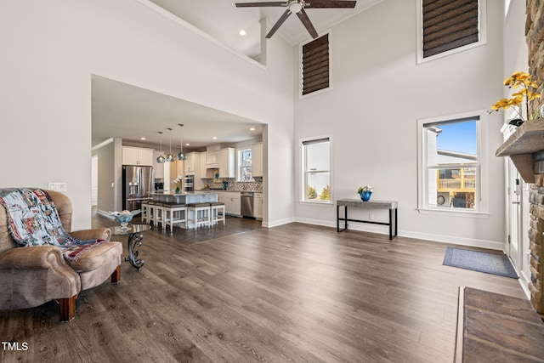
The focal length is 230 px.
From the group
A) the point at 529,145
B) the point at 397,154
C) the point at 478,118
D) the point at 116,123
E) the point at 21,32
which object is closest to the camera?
the point at 529,145

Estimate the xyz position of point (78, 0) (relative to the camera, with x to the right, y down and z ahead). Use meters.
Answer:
(-2.56, -2.40, 3.09)

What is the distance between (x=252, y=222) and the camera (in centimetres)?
692

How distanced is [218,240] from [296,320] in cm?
302

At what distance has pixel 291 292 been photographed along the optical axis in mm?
2457

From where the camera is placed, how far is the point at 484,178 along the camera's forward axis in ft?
13.1

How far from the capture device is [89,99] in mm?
3154

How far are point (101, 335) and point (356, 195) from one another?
16.4 ft

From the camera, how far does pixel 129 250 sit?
3.09m

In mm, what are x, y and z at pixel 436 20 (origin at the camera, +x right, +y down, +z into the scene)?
(3163, -3090, 4477)

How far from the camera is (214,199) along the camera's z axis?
687 cm

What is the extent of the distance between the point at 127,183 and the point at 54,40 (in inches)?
236

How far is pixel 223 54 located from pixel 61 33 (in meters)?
2.60

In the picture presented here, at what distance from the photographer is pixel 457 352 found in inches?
62.1

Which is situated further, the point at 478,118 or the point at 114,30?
the point at 478,118

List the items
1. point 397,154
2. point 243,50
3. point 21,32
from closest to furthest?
1. point 21,32
2. point 397,154
3. point 243,50

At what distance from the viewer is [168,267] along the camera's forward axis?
3.21 metres

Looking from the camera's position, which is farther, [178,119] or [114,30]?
[178,119]

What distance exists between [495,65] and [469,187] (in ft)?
6.81

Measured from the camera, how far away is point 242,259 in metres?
3.51

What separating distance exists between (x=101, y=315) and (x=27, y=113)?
8.07 feet

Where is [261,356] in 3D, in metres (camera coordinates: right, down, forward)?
(-0.07, 1.17, 1.55)

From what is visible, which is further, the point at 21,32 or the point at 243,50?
the point at 243,50
